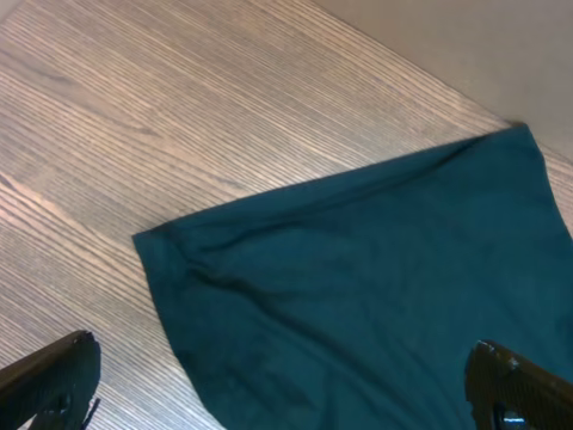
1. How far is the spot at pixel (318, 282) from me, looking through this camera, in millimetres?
About 412 millimetres
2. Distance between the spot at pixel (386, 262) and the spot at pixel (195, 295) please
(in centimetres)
About 20.7 centimetres
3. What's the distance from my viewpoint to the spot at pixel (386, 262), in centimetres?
About 42.8 centimetres
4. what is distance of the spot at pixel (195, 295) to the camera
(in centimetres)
About 39.1 centimetres
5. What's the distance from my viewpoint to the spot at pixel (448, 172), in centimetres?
About 46.2 centimetres
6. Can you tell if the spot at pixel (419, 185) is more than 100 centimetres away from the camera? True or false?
False
